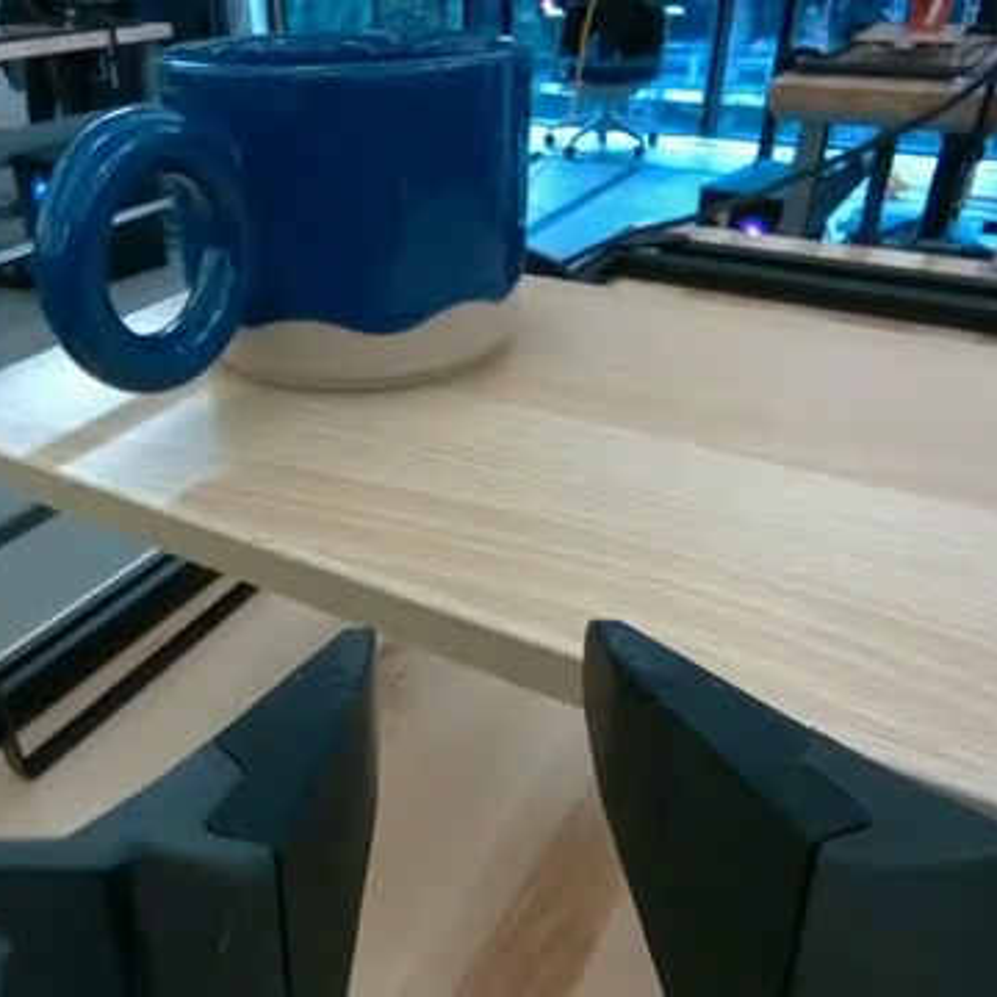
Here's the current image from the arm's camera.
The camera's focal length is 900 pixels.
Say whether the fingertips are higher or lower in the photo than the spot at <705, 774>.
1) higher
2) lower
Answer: 1
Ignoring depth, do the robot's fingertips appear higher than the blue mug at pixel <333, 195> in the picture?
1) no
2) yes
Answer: 1
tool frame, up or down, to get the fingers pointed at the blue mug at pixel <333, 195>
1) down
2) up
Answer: 2
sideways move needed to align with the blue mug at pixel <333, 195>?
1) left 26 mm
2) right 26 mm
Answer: 1
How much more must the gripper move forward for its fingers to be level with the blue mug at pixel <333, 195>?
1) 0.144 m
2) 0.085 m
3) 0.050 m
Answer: 1
